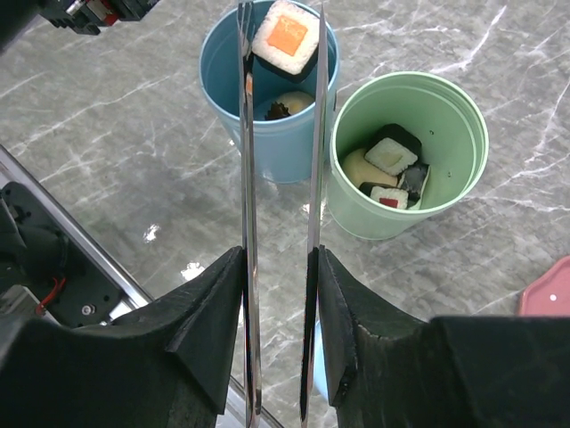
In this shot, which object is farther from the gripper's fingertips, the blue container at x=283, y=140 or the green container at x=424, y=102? green container
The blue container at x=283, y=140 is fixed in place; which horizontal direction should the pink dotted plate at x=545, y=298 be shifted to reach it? left
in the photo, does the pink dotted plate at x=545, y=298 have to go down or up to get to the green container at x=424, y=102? up
